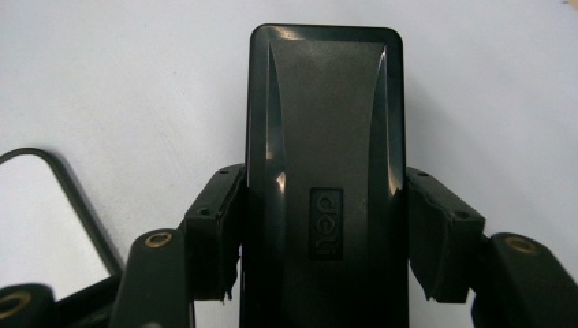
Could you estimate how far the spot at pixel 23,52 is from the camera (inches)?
Around 6.4 inches.

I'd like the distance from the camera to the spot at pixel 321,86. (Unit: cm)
Its depth is about 8.4 centimetres.

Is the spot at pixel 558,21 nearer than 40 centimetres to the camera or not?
yep

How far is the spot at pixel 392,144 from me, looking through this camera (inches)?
The spot at pixel 392,144 sits about 3.2 inches away.

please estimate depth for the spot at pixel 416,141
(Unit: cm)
About 13.8 centimetres from the camera.

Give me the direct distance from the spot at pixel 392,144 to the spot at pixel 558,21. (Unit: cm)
Close to 14.0 centimetres.

